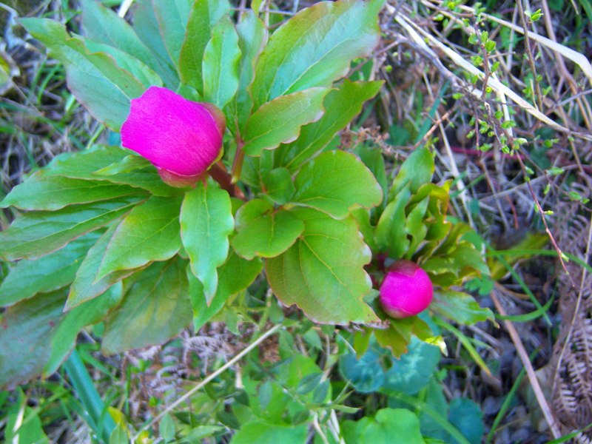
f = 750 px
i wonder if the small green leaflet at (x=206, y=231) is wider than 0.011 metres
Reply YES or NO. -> YES
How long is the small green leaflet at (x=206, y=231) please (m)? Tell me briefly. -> I'd say 0.057 metres.
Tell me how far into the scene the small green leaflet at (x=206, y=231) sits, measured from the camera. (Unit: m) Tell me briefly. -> It's 0.360 metres away.
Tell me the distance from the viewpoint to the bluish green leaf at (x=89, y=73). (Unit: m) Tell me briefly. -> 0.397 metres or so.
